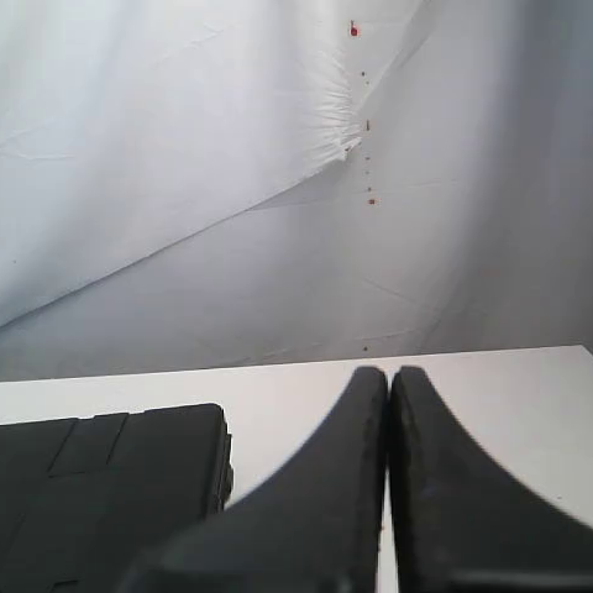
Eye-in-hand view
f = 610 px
Measure the sideways offset of the case at (x=98, y=493) from the jaws. Reply in plain English.
Answer:
Approximately 18.3 centimetres to the left.
How far does the hand have to reach forward to get level with the case at (x=98, y=493)? Reply in plain English.
Answer:
Close to 22.6 centimetres.
If I want the jaws centered on the case at (x=98, y=493) vertically in the wrist view, how far up or down do I go? Reply in plain English.
Answer:
It's 20.1 centimetres down.
